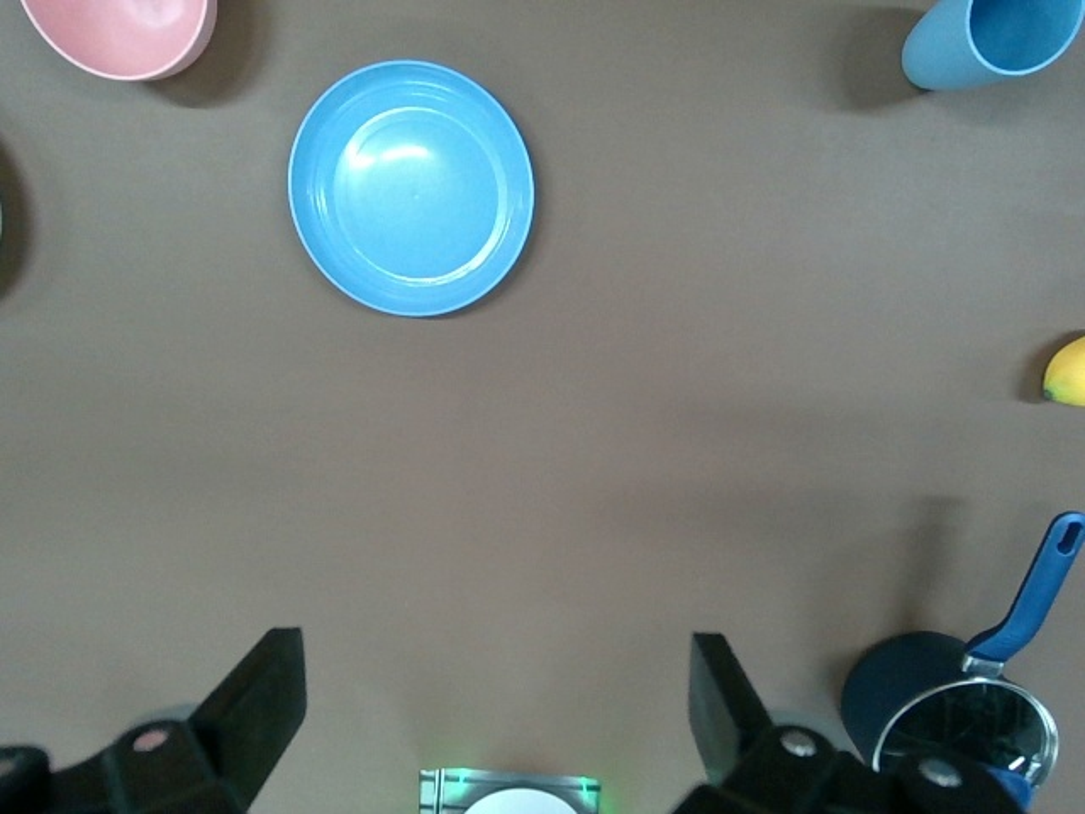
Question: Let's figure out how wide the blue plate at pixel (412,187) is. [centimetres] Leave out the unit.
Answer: 20.0

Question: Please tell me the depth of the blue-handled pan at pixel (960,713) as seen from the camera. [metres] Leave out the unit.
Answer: 0.603

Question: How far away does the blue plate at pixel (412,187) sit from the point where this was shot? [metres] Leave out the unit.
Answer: 0.546

